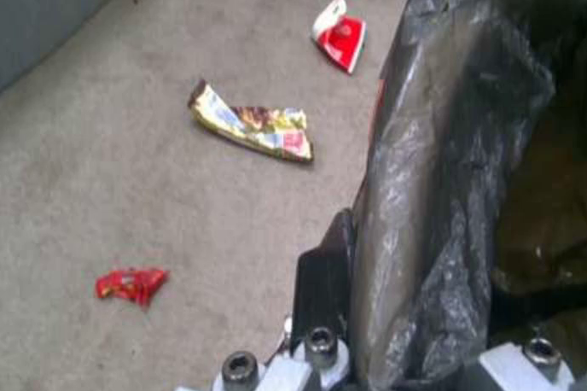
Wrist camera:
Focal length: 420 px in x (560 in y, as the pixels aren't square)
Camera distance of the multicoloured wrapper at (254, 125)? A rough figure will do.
Roughly 65 cm.

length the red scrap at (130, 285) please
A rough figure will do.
That's around 7 cm.

